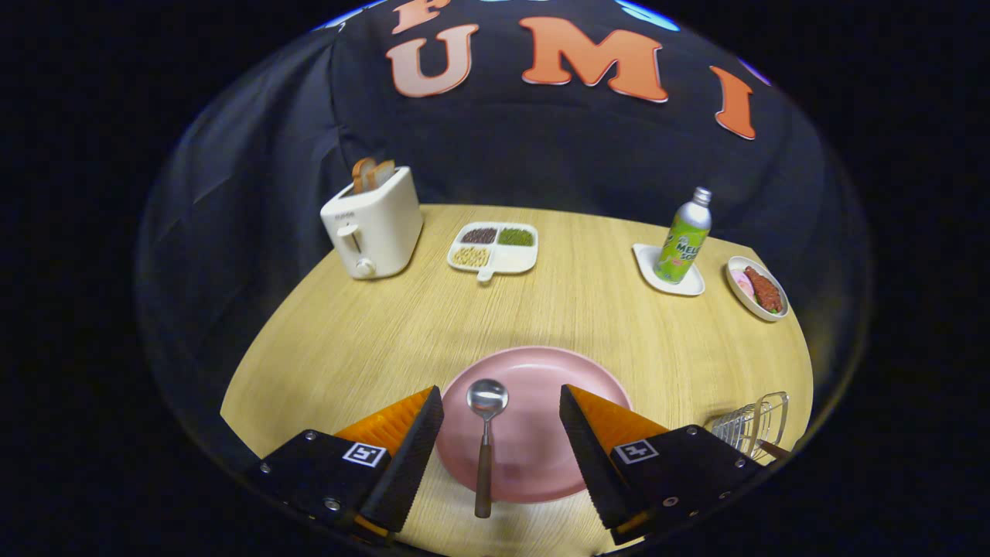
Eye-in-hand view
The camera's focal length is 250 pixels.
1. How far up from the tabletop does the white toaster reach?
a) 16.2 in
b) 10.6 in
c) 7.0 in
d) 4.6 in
c
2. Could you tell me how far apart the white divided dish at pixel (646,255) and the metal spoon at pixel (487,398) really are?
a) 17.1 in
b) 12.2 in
a
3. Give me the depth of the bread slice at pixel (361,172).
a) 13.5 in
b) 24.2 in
a
